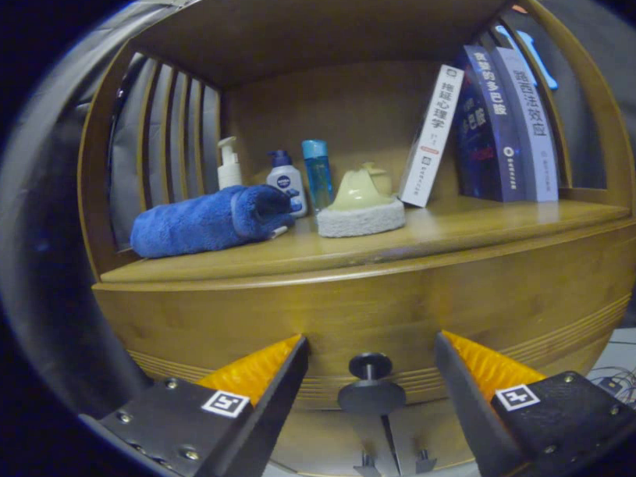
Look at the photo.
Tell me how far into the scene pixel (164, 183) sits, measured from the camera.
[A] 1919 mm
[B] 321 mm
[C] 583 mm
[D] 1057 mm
B
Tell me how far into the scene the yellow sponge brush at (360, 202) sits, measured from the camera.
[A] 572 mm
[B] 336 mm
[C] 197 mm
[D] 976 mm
C
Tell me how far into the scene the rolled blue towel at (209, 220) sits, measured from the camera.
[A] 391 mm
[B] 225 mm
B
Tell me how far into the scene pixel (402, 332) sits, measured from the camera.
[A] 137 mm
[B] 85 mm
A
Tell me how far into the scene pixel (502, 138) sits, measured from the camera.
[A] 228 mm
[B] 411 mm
A
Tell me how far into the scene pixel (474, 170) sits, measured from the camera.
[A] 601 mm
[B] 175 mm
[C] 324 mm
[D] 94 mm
C
